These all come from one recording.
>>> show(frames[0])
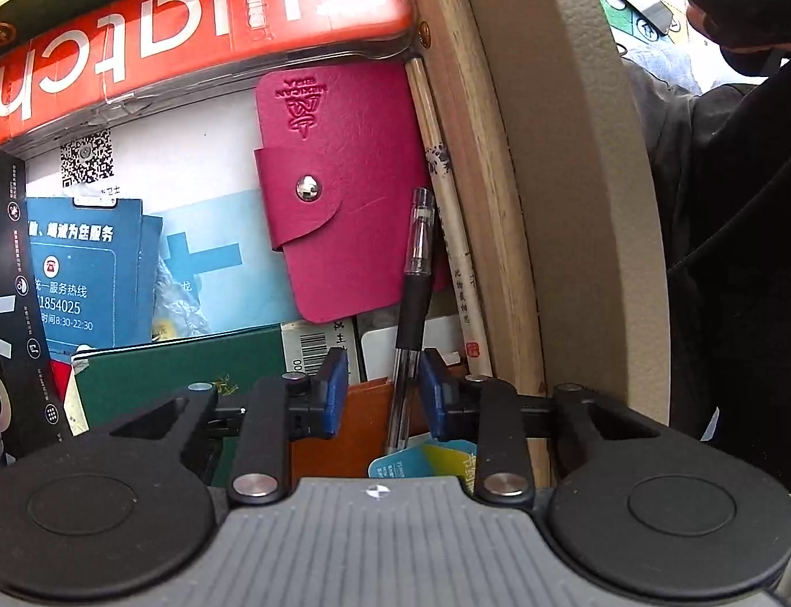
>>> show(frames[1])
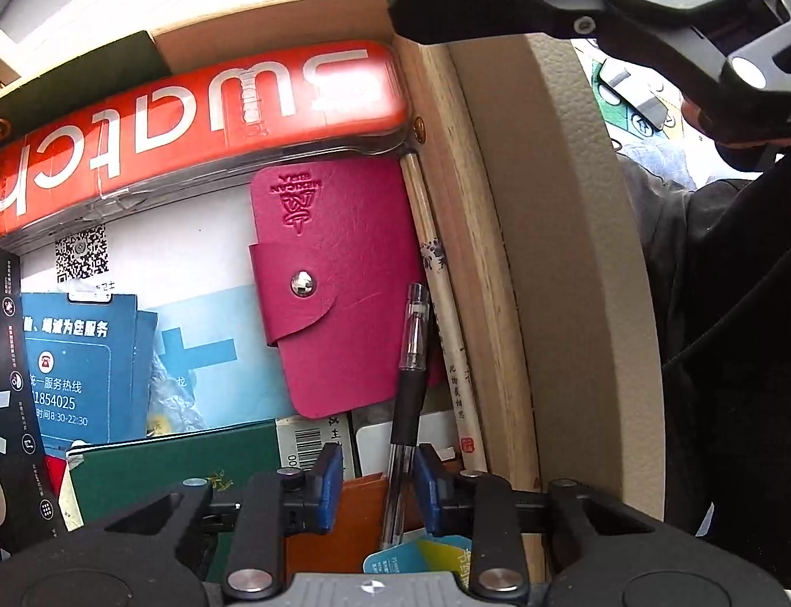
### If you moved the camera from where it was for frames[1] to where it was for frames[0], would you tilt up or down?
Down.

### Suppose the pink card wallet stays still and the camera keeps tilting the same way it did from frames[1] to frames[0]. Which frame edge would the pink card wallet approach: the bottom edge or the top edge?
The top edge.

